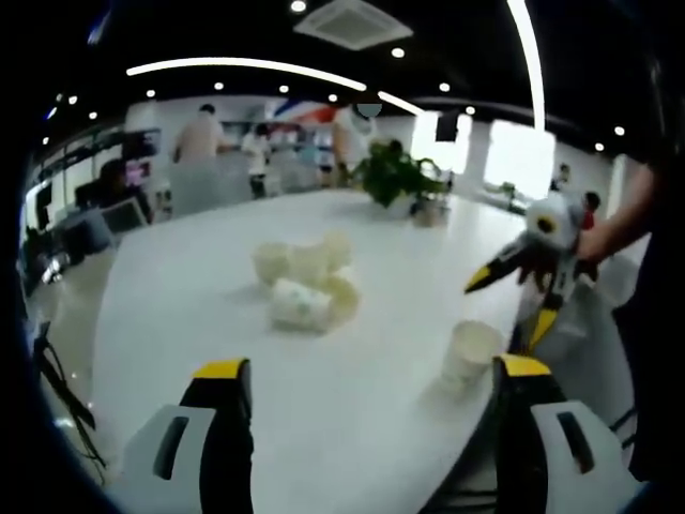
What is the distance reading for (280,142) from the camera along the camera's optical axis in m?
4.353

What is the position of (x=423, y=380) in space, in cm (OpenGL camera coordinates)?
(7.7, -15.6, -26.8)

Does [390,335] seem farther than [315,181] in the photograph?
No

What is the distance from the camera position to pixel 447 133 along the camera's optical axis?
192.4cm

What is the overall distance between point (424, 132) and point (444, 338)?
5969 millimetres

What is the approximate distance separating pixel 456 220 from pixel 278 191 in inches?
79.15

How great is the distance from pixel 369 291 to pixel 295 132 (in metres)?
5.382

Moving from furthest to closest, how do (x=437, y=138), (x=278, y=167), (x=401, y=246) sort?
(x=278, y=167) > (x=437, y=138) > (x=401, y=246)

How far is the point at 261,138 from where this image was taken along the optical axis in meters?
3.854

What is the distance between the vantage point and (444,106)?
435.1cm

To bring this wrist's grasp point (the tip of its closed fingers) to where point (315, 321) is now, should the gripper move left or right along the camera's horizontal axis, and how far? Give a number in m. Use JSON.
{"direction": "left", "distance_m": 0.069}

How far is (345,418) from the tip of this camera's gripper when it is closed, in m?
0.154

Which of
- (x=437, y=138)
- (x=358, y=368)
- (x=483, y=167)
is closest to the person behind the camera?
(x=358, y=368)

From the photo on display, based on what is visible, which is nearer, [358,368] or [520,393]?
[520,393]

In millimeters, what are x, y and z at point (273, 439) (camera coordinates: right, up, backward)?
(-97, -187, -173)

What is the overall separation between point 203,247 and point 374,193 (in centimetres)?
66.4

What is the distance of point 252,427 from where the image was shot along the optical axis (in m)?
0.179

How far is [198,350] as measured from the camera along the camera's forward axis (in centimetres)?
25.3

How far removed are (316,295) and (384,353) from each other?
0.132 metres

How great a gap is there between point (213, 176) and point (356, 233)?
2.648ft

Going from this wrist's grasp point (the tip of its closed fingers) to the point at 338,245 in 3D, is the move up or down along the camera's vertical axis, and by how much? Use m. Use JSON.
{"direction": "up", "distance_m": 0.083}

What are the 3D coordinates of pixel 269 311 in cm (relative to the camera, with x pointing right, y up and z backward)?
(-16.5, -8.3, -36.2)

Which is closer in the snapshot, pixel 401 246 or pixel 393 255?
pixel 393 255

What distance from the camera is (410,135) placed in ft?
17.284

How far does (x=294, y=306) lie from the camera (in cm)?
30.8

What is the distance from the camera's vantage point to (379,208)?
1107mm

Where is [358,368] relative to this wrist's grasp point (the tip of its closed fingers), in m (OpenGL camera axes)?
(-0.007, -0.091, -0.157)
